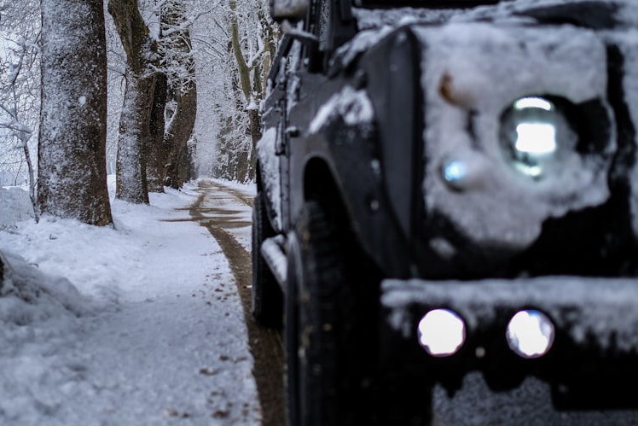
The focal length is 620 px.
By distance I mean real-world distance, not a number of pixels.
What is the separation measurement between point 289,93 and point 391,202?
1.76 metres

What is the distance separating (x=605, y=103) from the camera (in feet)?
5.23

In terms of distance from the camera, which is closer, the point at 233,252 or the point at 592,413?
the point at 592,413

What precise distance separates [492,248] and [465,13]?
136cm

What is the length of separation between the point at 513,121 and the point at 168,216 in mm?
12620

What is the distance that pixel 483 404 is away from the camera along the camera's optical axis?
9.30 feet

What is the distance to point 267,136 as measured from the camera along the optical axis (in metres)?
4.18

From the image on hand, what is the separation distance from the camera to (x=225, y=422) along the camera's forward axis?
2.67m

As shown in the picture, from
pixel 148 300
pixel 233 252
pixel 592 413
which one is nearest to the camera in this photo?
pixel 592 413

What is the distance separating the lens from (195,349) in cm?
367

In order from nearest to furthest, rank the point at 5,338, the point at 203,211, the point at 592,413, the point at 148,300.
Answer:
the point at 592,413 < the point at 5,338 < the point at 148,300 < the point at 203,211

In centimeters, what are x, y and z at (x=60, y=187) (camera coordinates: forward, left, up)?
(818, 351, 34)

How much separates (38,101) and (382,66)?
19.3m

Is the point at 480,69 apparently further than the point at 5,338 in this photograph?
No

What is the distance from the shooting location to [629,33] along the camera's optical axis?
168cm

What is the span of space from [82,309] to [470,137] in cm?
367

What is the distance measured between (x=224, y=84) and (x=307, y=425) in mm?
34912

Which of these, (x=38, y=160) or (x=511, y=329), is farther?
(x=38, y=160)

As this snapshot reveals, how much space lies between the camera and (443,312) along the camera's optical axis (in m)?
1.53

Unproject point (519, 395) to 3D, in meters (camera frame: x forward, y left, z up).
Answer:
(2.95, -0.92, -0.84)

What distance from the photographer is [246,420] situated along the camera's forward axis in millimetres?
2687

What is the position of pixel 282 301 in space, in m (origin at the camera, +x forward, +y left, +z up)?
(4.15, 0.24, -0.59)

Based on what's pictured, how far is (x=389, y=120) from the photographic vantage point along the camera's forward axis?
5.22ft
